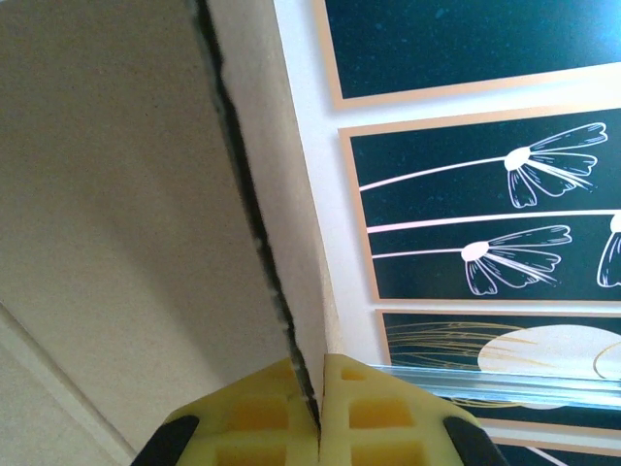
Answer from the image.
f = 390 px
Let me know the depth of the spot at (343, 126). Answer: 391mm.
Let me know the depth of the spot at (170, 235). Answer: 112mm.
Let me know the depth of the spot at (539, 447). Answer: 680mm.
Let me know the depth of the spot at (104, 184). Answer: 107mm.
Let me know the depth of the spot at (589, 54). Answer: 307mm.
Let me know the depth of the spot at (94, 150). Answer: 100mm.
